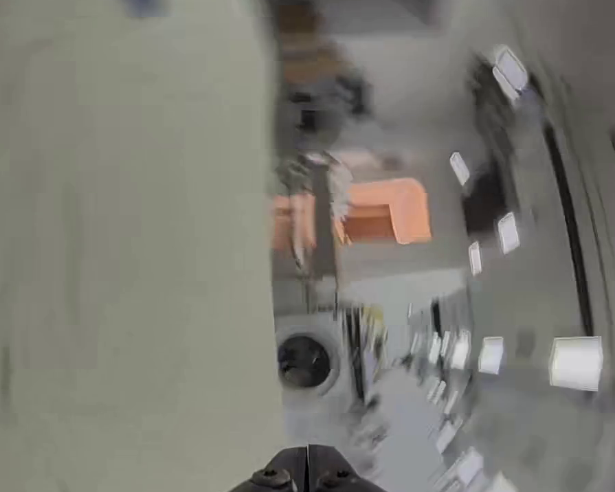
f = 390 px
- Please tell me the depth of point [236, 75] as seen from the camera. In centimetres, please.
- 90.0 cm
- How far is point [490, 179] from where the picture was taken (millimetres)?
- 6205 mm
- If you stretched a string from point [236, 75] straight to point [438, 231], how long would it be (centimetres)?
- 705.7 cm
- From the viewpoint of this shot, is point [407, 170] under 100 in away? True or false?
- false
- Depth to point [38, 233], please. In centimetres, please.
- 28.8 cm
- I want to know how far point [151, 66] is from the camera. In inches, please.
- 18.9 in
